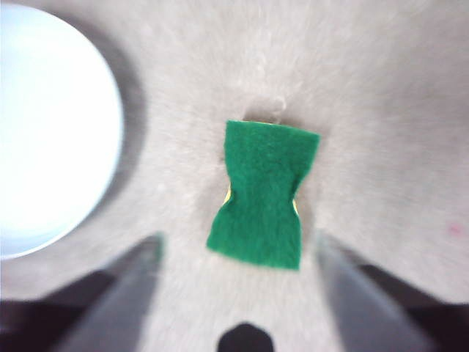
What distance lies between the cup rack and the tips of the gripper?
Not in the image

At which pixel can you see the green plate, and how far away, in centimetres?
No green plate in this image

